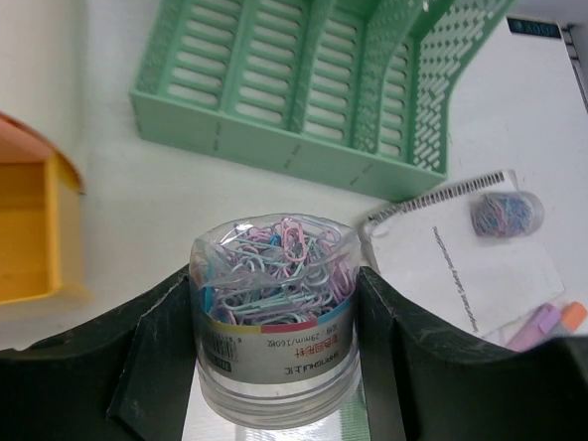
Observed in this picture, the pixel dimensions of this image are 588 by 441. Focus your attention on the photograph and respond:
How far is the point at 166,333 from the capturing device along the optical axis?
3.84 inches

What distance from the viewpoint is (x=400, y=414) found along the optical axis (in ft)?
0.243

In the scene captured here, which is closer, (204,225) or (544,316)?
(204,225)

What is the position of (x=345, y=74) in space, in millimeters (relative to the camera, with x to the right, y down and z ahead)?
(69, -195, 527)

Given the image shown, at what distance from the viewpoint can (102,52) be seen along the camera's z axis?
452mm

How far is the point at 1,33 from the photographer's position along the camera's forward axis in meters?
0.214

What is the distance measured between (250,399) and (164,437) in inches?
1.08

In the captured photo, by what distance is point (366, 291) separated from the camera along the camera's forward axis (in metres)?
0.116

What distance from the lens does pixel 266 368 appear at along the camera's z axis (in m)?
0.111

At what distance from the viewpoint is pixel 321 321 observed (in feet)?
0.367

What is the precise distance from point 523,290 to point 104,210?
0.510 meters

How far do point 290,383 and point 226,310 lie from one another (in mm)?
29

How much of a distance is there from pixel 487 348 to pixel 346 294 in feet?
0.174

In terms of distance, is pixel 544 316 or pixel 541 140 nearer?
pixel 544 316

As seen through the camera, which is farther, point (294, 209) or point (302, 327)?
point (294, 209)

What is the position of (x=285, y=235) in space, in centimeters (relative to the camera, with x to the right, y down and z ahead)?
(-0.3, 0.5, 12.7)

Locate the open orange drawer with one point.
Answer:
(19, 226)

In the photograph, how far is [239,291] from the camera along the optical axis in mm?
110
